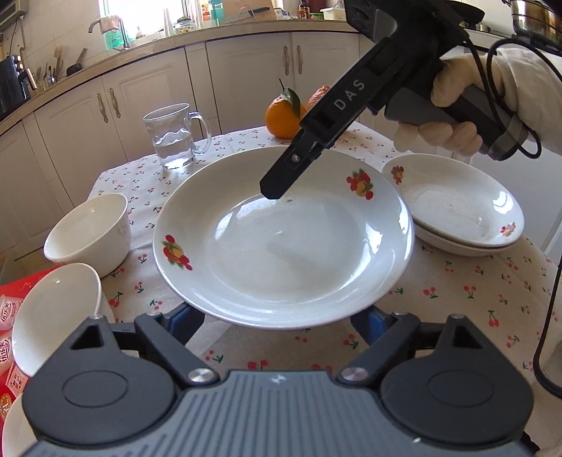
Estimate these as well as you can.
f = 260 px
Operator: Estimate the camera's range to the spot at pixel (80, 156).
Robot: 0.893 metres
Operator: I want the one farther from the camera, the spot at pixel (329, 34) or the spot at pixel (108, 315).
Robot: the spot at pixel (329, 34)
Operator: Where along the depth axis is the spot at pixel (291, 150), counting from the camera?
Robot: 0.150 metres
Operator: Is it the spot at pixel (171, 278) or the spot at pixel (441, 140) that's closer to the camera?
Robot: the spot at pixel (171, 278)
